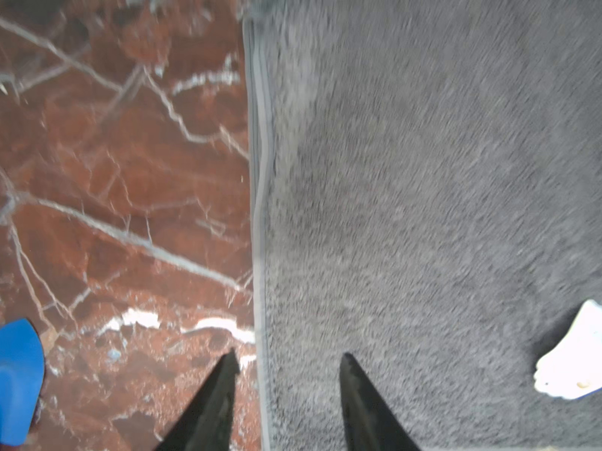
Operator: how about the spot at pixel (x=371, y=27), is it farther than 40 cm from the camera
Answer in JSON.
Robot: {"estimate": false}
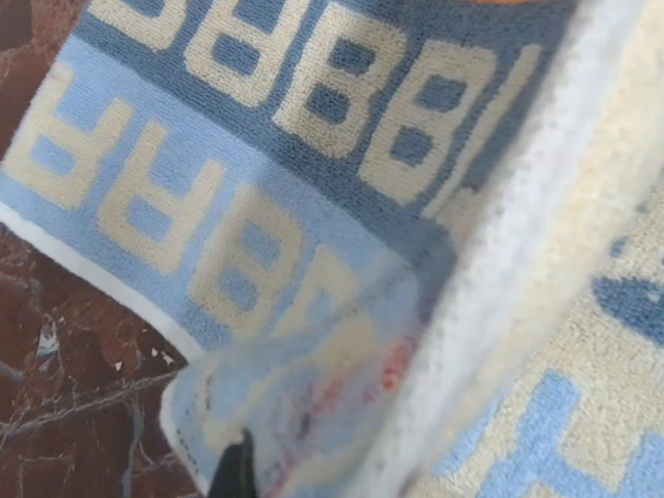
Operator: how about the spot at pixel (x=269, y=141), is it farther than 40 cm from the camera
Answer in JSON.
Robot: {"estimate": false}
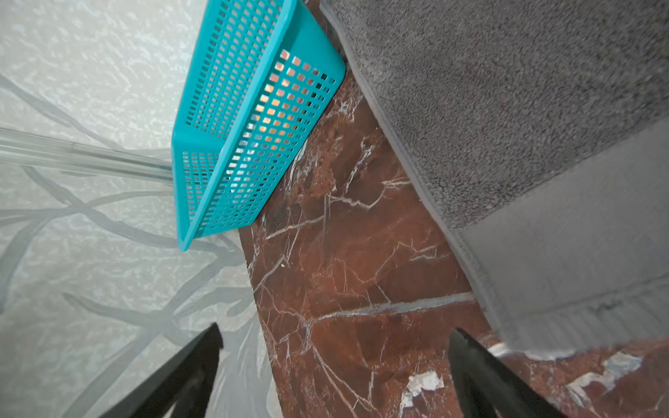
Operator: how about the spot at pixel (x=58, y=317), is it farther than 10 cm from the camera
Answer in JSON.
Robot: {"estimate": true}
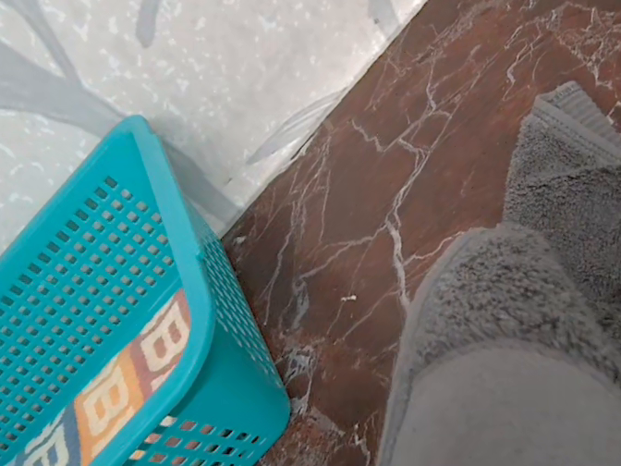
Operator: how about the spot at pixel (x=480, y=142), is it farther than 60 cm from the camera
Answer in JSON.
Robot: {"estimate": false}
